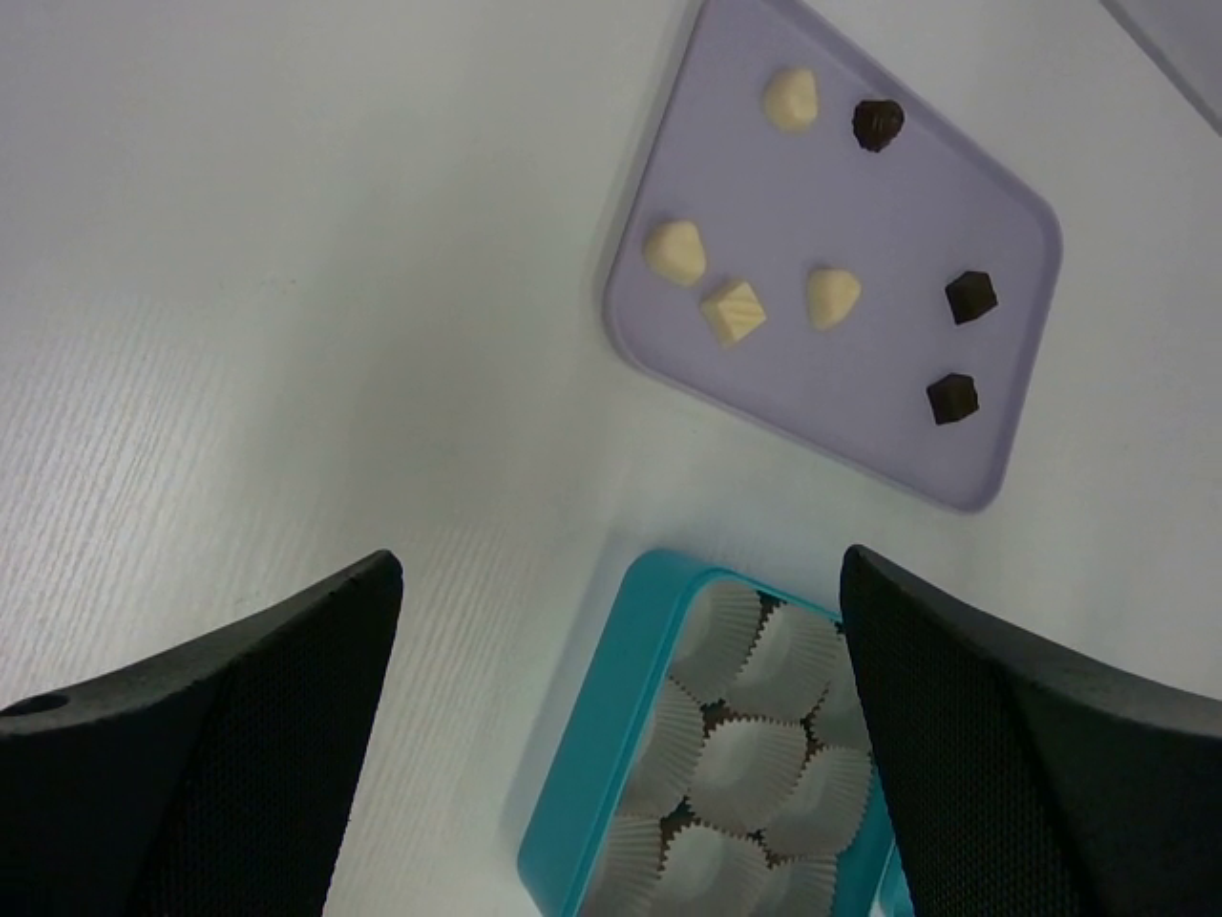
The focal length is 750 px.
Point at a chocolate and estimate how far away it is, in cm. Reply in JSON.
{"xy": [875, 115], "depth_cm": 42.2}
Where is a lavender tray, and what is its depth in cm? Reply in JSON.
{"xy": [923, 211], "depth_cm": 45.9}
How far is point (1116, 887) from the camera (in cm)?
6.6
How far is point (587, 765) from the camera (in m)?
0.343
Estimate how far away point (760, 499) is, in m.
0.417
